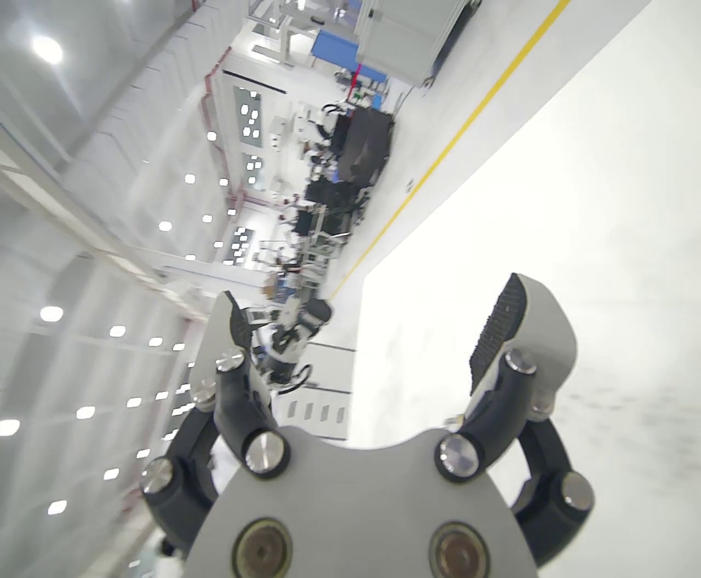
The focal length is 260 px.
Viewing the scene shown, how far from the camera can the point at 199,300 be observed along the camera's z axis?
6.419 metres

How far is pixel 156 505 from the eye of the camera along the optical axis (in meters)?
0.065
